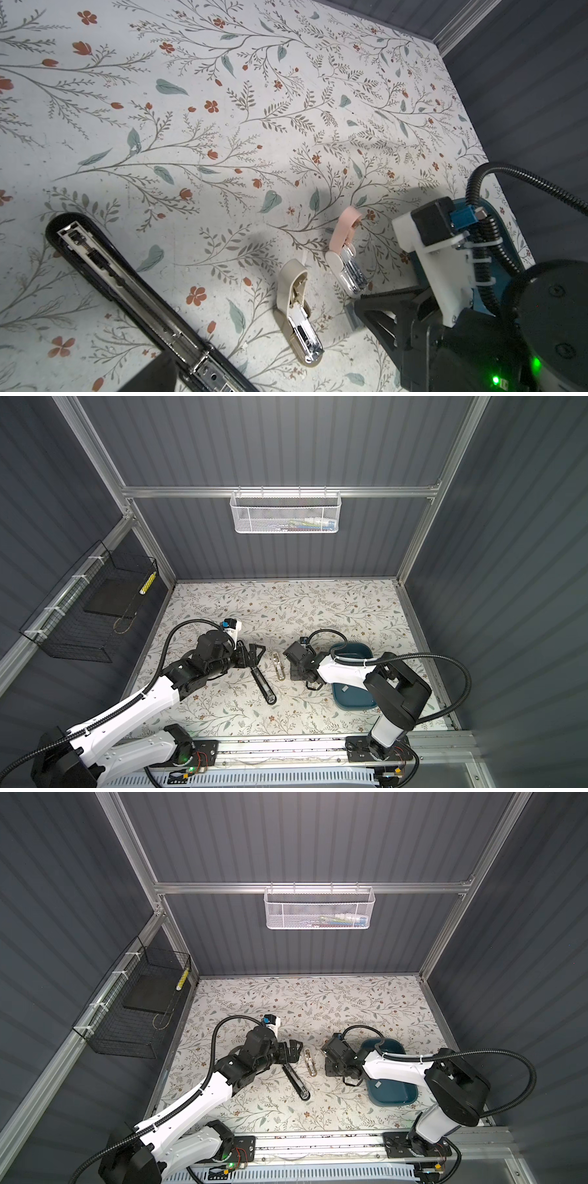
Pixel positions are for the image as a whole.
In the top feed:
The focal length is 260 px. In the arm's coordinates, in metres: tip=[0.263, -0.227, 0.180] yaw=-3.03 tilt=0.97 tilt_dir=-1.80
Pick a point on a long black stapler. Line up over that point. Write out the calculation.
Long black stapler: at (132, 281)
Going straight down, the gripper lands at: (222, 354)
Offset right in the picture ≈ -0.072 m
Offset up in the picture ≈ 0.047 m
Picture right, in the arm's axes = (cos(yaw), sin(yaw)) = (cos(-3.03), sin(-3.03)) = (-0.994, -0.111)
Picture up, in the arm's axes = (-sin(yaw), cos(yaw)) = (0.111, -0.994)
Move = offset right × picture right + offset up × picture up = -0.072 × (-0.994, -0.111) + 0.047 × (0.111, -0.994) = (0.077, -0.039) m
Target = tip + move = (0.263, -0.227) + (0.077, -0.039) = (0.340, -0.266) m
Distance to move = √(0.077² + (-0.039)²) = 0.086 m
Lined up before the move (within 0.02 m)? 0.086 ≥ 0.02, so no
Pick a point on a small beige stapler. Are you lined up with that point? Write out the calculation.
Small beige stapler: at (297, 317)
Going straight down, the gripper lands at: (222, 354)
Offset right in the picture ≈ 0.067 m
Offset up in the picture ≈ 0.029 m
Picture right, in the arm's axes = (cos(yaw), sin(yaw)) = (cos(-3.03), sin(-3.03)) = (-0.994, -0.111)
Picture up, in the arm's axes = (-sin(yaw), cos(yaw)) = (0.111, -0.994)
Move = offset right × picture right + offset up × picture up = 0.067 × (-0.994, -0.111) + 0.029 × (0.111, -0.994) = (-0.063, -0.036) m
Target = tip + move = (0.263, -0.227) + (-0.063, -0.036) = (0.200, -0.263) m
Distance to move = √((-0.063)² + (-0.036)²) = 0.073 m
Lined up (within 0.02 m)? 0.073 ≥ 0.02, so no
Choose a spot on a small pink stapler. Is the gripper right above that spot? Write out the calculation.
Small pink stapler: at (346, 260)
Going straight down, the gripper lands at: (222, 354)
Offset right in the picture ≈ 0.131 m
Offset up in the picture ≈ 0.088 m
Picture right, in the arm's axes = (cos(yaw), sin(yaw)) = (cos(-3.03), sin(-3.03)) = (-0.994, -0.111)
Picture up, in the arm's axes = (-sin(yaw), cos(yaw)) = (0.111, -0.994)
Move = offset right × picture right + offset up × picture up = 0.131 × (-0.994, -0.111) + 0.088 × (0.111, -0.994) = (-0.120, -0.102) m
Target = tip + move = (0.263, -0.227) + (-0.120, -0.102) = (0.143, -0.329) m
Distance to move = √((-0.120)² + (-0.102)²) = 0.157 m
Lined up (within 0.02 m)? 0.157 ≥ 0.02, so no
